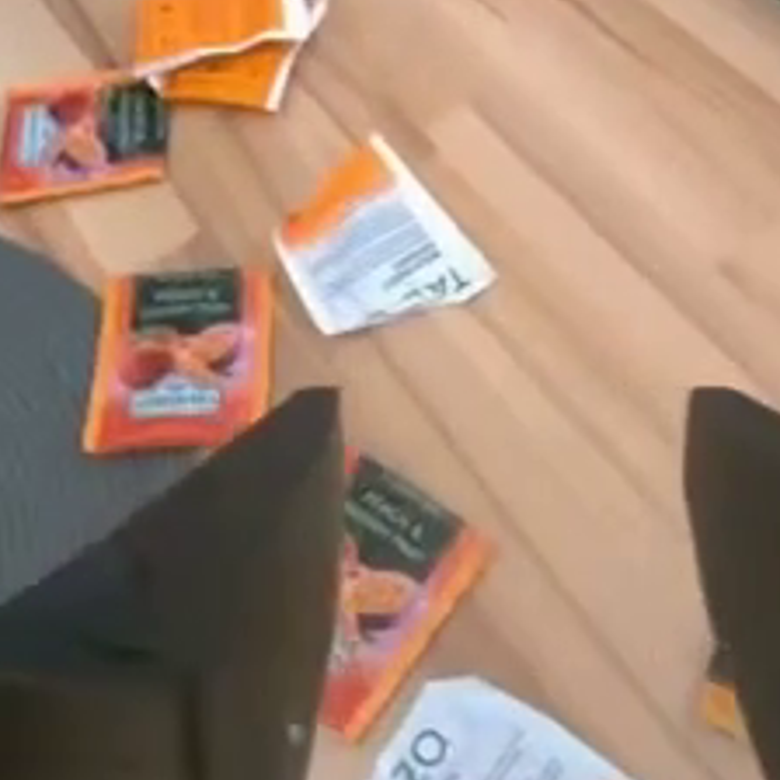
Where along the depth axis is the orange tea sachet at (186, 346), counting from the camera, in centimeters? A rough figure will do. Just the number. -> 42
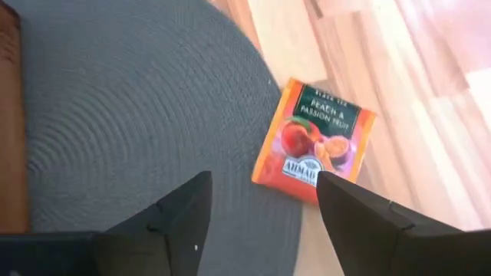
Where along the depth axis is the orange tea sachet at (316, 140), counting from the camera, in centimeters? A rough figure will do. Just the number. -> 16
